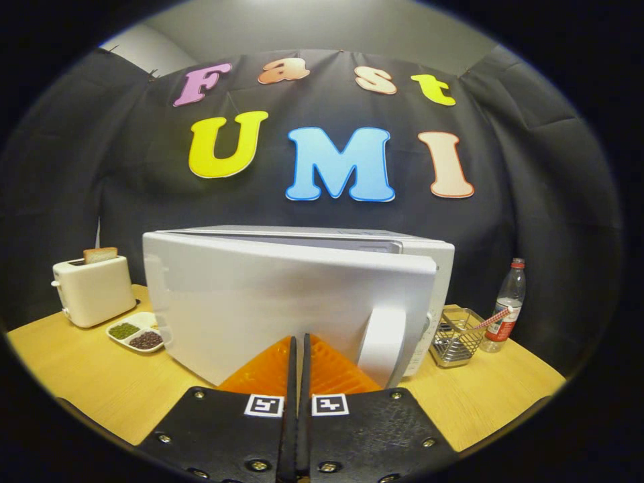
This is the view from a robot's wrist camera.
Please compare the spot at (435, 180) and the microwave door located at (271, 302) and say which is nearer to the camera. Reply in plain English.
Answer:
The microwave door located at (271, 302) is nearer.
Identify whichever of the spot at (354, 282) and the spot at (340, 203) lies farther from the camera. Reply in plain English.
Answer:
That would be the spot at (340, 203).
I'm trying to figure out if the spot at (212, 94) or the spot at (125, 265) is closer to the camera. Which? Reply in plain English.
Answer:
It's the spot at (125, 265).
